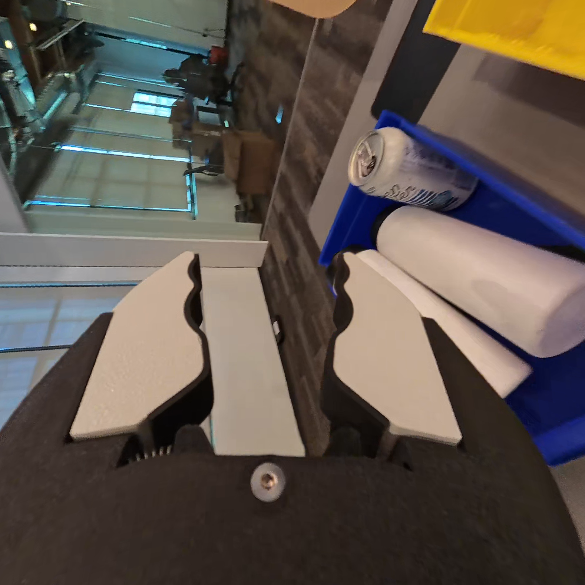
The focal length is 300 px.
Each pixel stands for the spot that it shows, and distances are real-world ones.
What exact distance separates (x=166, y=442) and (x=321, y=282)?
2.217 m

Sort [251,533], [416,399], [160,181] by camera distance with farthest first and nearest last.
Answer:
[160,181] > [416,399] > [251,533]

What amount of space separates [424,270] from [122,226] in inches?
141.19

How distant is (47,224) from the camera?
2.877m

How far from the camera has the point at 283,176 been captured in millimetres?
2973

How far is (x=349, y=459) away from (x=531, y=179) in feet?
1.093

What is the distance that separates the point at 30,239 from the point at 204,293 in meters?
1.717

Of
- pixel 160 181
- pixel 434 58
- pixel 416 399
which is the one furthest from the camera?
pixel 160 181

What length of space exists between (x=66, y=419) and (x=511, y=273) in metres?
0.268

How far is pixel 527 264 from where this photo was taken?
220mm

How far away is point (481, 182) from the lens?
1.057 ft

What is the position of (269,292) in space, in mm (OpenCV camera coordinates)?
(-292, -19, 3516)

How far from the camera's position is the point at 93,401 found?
0.063m

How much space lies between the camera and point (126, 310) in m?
0.087

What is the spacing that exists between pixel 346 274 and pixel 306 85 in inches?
112.52

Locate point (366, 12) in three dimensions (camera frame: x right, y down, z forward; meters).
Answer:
(0.411, -1.586, 1.615)

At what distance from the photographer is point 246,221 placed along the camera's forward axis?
402.5 cm

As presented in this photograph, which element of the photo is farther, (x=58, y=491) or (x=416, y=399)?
(x=416, y=399)

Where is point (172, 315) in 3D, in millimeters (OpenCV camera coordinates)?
(-36, 6, 87)

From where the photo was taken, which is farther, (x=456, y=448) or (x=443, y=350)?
(x=443, y=350)

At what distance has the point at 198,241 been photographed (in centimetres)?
321.6

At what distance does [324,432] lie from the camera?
230.8 centimetres

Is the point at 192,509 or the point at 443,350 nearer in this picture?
the point at 192,509
